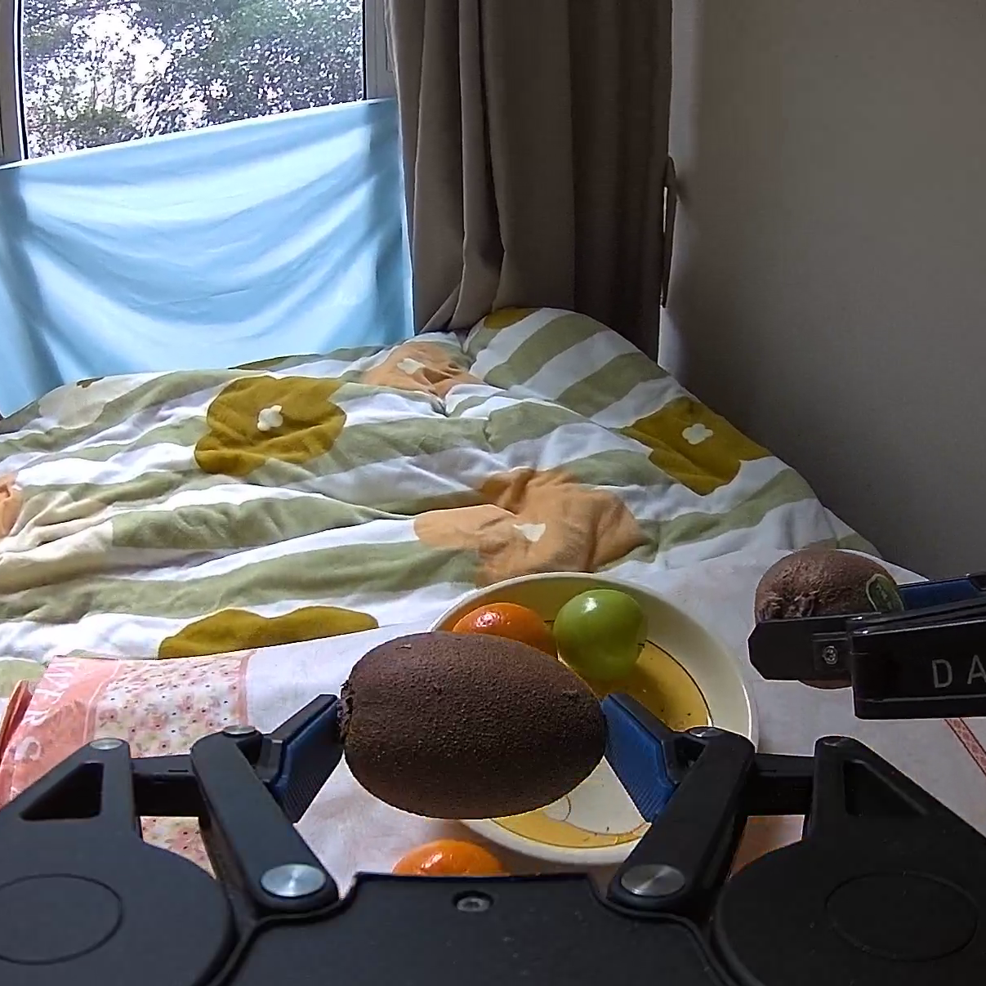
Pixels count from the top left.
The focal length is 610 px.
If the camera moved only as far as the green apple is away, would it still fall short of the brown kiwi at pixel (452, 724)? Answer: no
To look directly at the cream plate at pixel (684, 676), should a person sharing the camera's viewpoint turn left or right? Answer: right
